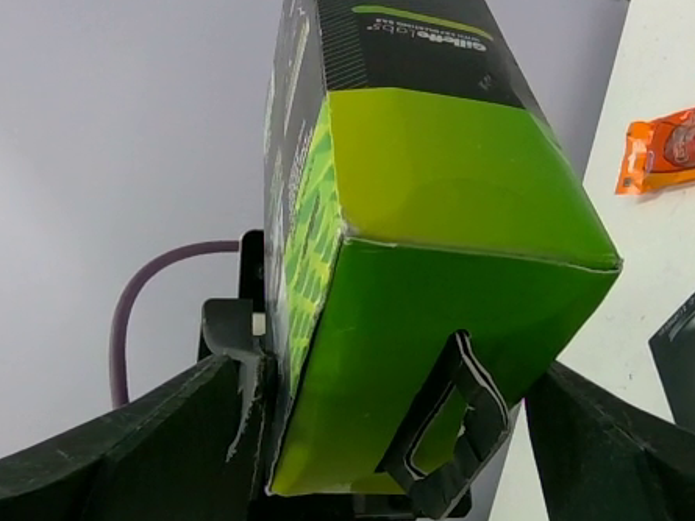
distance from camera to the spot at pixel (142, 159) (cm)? Around 66.8 centimetres.
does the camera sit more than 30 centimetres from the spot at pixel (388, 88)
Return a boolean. false
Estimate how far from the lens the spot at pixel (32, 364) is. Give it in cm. 64.0 centimetres, roughly.
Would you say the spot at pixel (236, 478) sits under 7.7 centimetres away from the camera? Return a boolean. false
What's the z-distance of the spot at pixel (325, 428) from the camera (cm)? Roughly 13.3 centimetres from the viewpoint.
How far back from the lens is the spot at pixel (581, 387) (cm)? It's roughly 11.2 centimetres from the lens.
